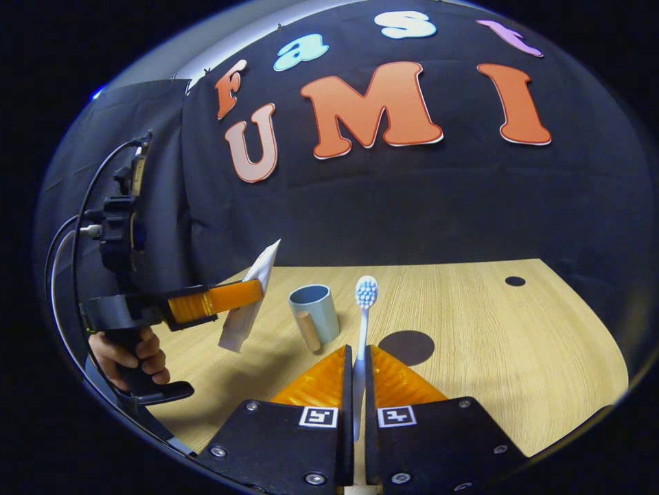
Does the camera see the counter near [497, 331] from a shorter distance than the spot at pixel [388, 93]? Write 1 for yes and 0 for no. 1
